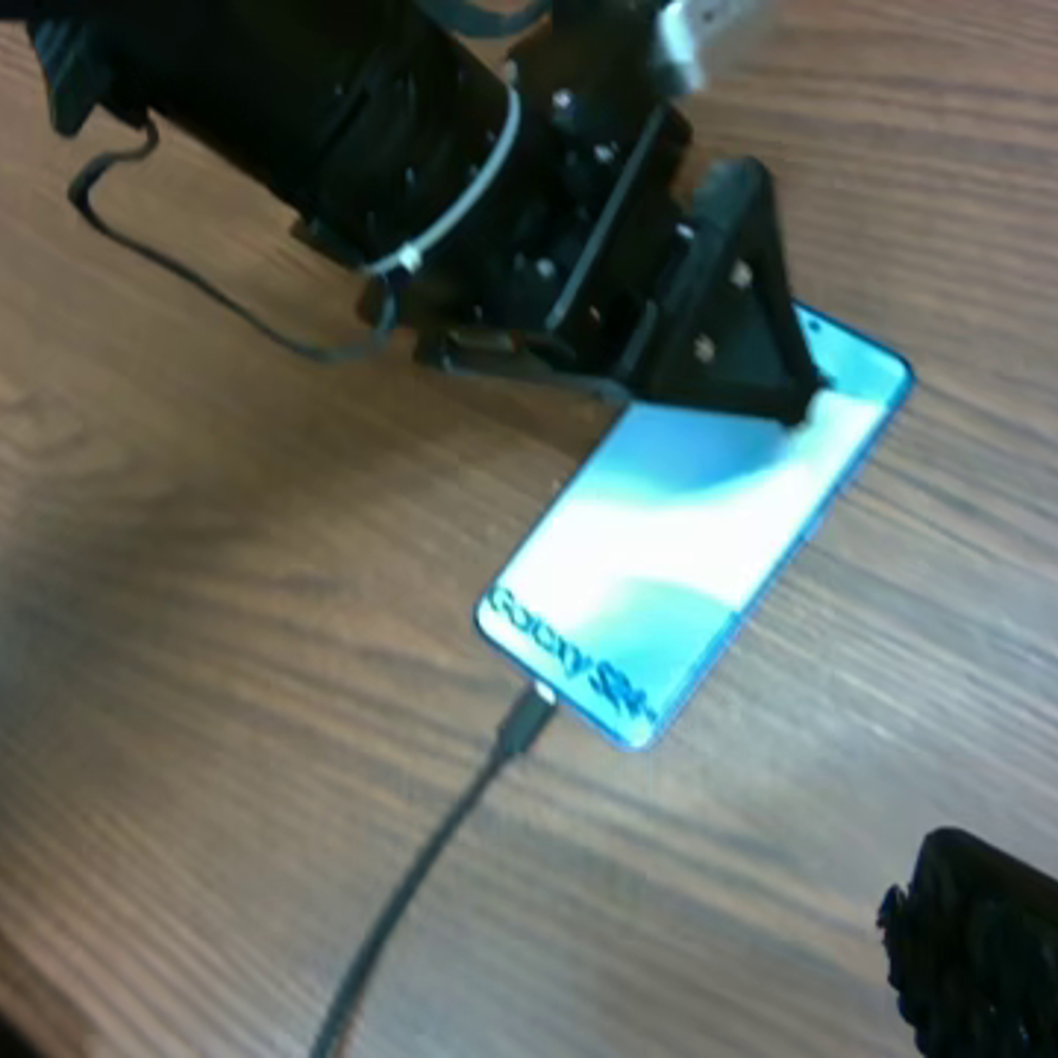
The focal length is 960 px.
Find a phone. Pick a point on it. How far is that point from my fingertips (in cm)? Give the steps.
Where the fingertips would meet: at (448, 875), depth ≈ 9.5 cm
Phone: at (639, 574), depth ≈ 31.8 cm
Forward = object depth − fingertip depth = 31.8 − 9.5 = 22.3 cm
Right of the fingertips ≈ 6.3 cm
Down from the fingertips ≈ -1.8 cm
Total distance = √(forward² + right² + down²) = √(22.3² + 6.3² + (-1.8)²) = 23.2 cm
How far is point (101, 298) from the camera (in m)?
0.430
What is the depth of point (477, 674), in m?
0.334
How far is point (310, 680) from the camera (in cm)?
35.2
